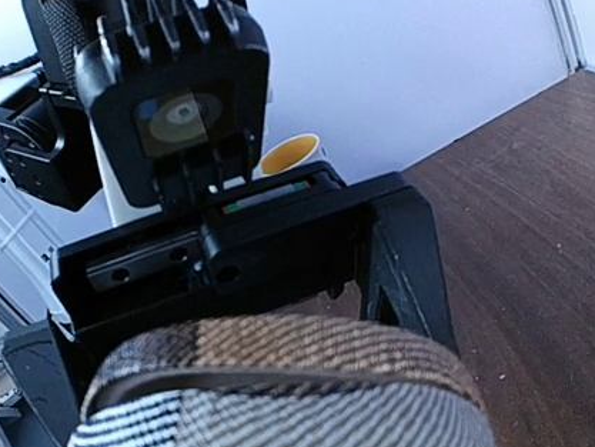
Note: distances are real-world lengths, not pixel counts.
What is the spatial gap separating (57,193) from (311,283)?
14.7cm

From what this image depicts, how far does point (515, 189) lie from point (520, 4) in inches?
13.56

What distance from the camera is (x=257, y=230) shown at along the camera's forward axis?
0.141 m

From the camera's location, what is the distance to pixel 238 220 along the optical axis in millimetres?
145

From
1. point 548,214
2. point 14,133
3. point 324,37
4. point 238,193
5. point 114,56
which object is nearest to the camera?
point 114,56

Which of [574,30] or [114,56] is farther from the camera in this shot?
[574,30]

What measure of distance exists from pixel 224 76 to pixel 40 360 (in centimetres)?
9.1

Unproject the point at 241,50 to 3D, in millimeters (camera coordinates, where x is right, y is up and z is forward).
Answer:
(-9, 30, 80)

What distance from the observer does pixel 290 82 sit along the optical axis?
2.103 ft

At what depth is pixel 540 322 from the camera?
1.217 feet

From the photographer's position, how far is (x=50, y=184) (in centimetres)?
22.5

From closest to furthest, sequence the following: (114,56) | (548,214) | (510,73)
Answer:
(114,56)
(548,214)
(510,73)

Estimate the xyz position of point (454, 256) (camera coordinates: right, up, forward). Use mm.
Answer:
(163, -32, 485)

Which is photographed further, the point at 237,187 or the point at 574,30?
the point at 574,30

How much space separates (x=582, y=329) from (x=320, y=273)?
29.6 centimetres

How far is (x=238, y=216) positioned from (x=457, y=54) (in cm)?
63.4

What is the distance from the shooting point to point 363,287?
6.42 inches

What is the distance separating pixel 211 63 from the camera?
0.263 ft

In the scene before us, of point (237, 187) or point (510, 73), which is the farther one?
point (510, 73)

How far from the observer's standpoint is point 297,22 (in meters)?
0.605

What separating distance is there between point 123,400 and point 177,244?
10.0 centimetres

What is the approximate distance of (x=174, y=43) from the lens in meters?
0.076

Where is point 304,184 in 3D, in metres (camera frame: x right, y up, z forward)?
(0.002, 0.012, 0.154)
